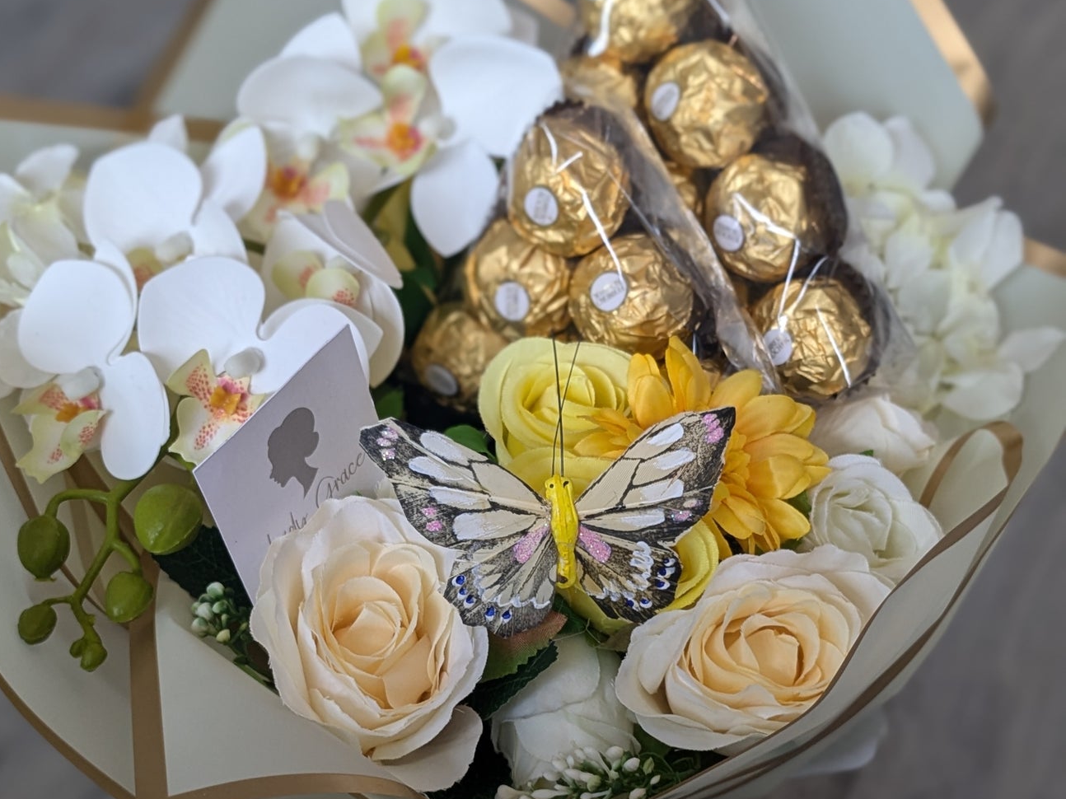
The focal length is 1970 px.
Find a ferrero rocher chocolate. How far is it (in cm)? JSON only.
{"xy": [567, 185], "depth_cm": 53.1}
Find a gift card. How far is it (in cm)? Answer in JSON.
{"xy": [290, 455], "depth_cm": 47.8}
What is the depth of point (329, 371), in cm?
47.6
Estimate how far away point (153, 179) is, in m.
0.540
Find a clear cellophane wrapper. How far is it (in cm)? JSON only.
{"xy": [590, 254], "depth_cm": 53.7}
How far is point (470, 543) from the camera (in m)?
0.463
